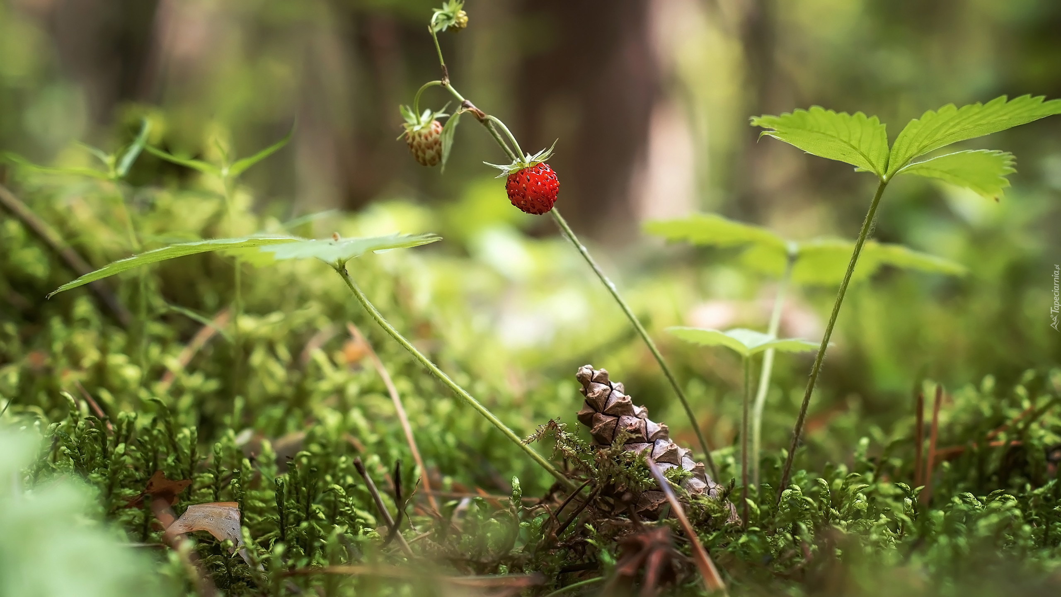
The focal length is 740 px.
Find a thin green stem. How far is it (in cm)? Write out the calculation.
Pixel: (585, 253)
Endpoints: (429, 27), (715, 479)
Apparent span = √((715 − 429)² + (479 − 27)²) = 535 px
Physical span ≈ 11.2 cm
Distance from the camera = focal length × physical span / apparent span = 740 × 11.2 / 535 = 15.5 cm
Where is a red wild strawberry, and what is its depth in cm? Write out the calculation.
Pixel: (531, 183)
Endpoints: (522, 157), (543, 212)
Apparent span = √((543 − 522)² + (212 − 157)²) = 59 px
Physical span ≈ 1.2 cm
Distance from the camera = focal length × physical span / apparent span = 740 × 1.2 / 59 = 15.1 cm
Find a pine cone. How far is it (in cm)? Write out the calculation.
Pixel: (643, 439)
Endpoints: (575, 375), (739, 520)
Apparent span = √((739 − 575)² + (520 − 375)²) = 219 px
Physical span ≈ 4.5 cm
Distance from the camera = focal length × physical span / apparent span = 740 × 4.5 / 219 = 15.2 cm
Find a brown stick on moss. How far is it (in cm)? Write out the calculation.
Pixel: (931, 446)
Endpoints: (925, 505), (939, 384)
Apparent span = √((939 − 925)² + (505 − 384)²) = 122 px
Physical span ≈ 3.0 cm
Distance from the camera = focal length × physical span / apparent span = 740 × 3.0 / 122 = 18.2 cm
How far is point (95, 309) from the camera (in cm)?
26.9
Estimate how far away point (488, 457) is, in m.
0.232
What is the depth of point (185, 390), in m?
0.240
